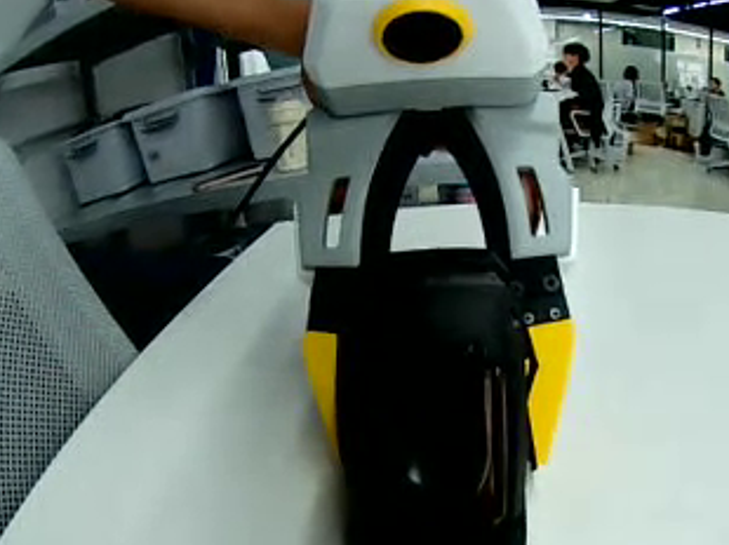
Which sits closer to the camera, the point at column 132, row 480 or the point at column 288, row 348, in this frame?
Options: the point at column 288, row 348 | the point at column 132, row 480
-> the point at column 132, row 480
Give me the range from the camera to the point at column 184, row 172.
Options: 249 centimetres | 133 centimetres | 71 centimetres
-> 133 centimetres
What's the camera depth reading for the point at column 128, row 55?
Options: 343 centimetres | 173 centimetres
-> 173 centimetres
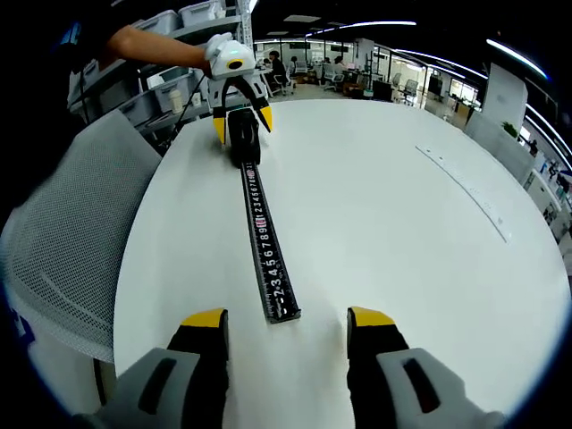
Which sits closer to the camera, the point at column 382, row 170 or the point at column 360, row 94, in this frame?
Options: the point at column 360, row 94 | the point at column 382, row 170
-> the point at column 382, row 170
Give me the range from the camera to the point at column 296, row 114.
Options: 47 centimetres | 22 centimetres | 10 centimetres | 4 centimetres
-> 47 centimetres
What's the camera depth reading for the point at column 365, row 207?
Options: 37 centimetres | 22 centimetres | 13 centimetres | 8 centimetres
-> 22 centimetres
